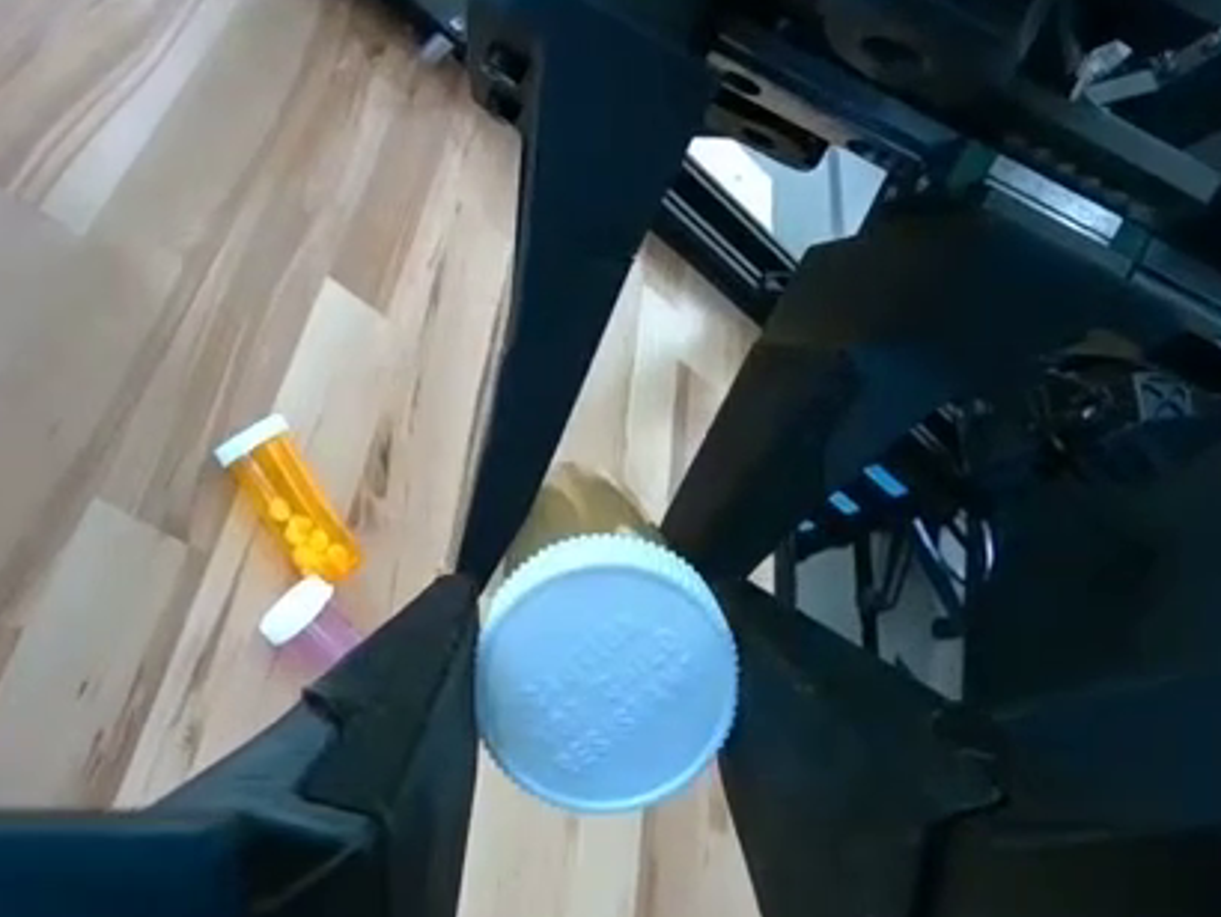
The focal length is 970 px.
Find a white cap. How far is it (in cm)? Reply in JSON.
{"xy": [609, 680], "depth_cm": 9.3}
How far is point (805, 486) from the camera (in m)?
0.149
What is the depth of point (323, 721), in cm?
7.0
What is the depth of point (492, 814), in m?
0.369
